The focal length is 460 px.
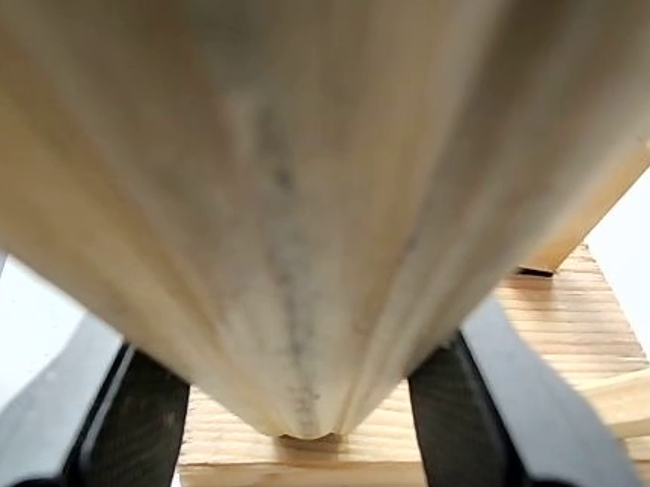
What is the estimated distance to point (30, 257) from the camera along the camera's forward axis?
0.044m

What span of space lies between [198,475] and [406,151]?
19.5 cm

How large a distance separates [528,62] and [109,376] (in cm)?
6.2

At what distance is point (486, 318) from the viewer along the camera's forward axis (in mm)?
72

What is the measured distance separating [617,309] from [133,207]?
0.276 m

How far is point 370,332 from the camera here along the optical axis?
63 millimetres

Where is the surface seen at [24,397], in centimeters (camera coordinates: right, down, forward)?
(-4.0, 2.0, 6.0)

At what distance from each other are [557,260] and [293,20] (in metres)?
0.261

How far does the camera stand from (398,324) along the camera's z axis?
0.203ft

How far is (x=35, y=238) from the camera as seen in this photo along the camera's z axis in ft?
0.138

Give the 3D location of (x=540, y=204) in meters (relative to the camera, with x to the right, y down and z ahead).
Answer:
(0.021, -0.004, 0.044)

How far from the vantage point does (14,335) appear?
0.235 meters

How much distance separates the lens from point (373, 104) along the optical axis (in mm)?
33

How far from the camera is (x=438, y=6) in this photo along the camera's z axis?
0.097ft

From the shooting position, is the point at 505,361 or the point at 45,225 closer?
the point at 45,225

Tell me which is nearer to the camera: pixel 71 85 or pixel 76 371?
pixel 71 85

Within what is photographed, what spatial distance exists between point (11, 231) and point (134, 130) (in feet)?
0.058

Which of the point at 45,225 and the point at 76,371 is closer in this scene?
the point at 45,225

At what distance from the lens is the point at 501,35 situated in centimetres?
3.1

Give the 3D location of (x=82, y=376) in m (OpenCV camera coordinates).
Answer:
(-0.033, 0.018, 0.062)
